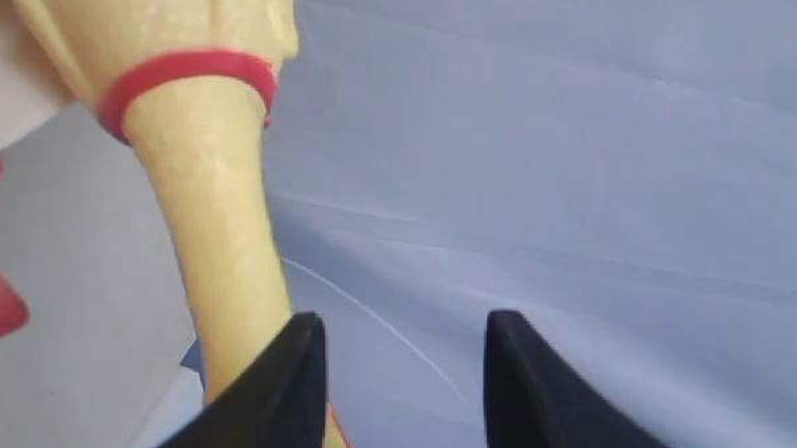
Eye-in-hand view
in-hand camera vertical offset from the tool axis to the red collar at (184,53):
up by 4.3cm
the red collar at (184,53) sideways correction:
left by 5.9cm
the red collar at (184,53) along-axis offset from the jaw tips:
8.1cm
